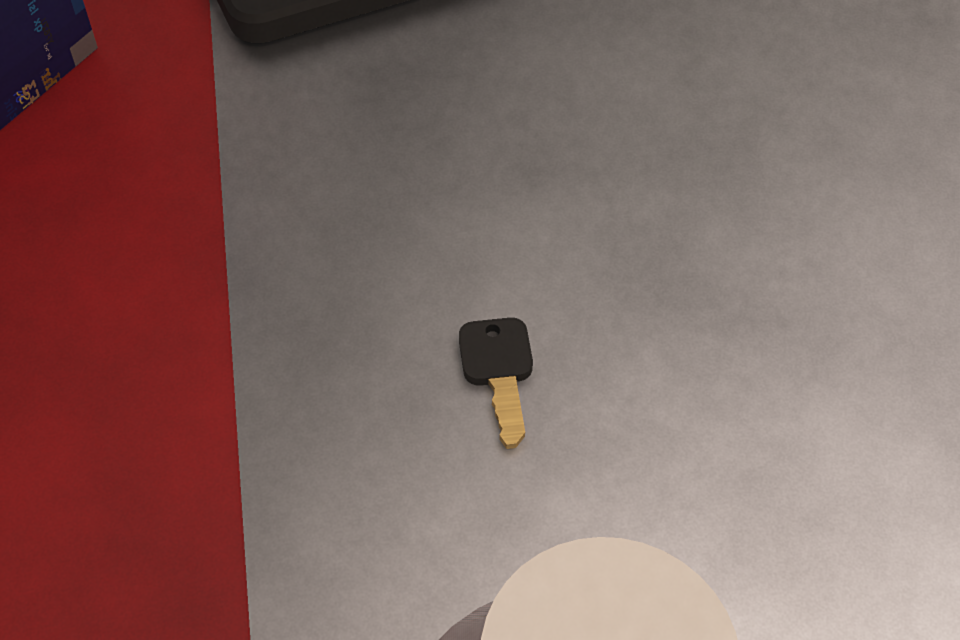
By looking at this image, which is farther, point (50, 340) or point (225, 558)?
point (50, 340)

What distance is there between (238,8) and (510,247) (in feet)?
0.390

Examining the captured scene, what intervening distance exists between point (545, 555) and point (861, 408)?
0.202 meters

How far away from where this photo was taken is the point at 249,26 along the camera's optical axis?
0.405 m

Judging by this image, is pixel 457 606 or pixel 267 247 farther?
pixel 267 247

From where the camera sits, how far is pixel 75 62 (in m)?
0.405

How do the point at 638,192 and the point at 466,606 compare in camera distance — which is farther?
the point at 638,192

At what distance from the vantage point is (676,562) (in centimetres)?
15.7

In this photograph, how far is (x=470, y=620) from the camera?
19.4 centimetres

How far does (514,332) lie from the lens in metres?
0.346

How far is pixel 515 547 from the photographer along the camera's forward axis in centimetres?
31.5

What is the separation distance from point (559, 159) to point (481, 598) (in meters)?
0.140

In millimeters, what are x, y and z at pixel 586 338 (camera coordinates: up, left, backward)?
(-5, -28, -350)

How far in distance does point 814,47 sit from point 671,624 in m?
0.301

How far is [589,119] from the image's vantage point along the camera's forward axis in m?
0.395

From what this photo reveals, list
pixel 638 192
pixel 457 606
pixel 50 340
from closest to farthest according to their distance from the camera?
1. pixel 457 606
2. pixel 50 340
3. pixel 638 192

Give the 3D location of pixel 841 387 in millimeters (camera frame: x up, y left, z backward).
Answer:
(-18, -94, -341)

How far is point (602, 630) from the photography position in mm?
152

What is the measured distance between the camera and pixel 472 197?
0.377 metres

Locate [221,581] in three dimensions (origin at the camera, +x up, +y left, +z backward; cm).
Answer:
(-6.2, 6.1, -30.9)

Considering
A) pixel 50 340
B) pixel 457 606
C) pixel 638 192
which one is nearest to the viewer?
pixel 457 606
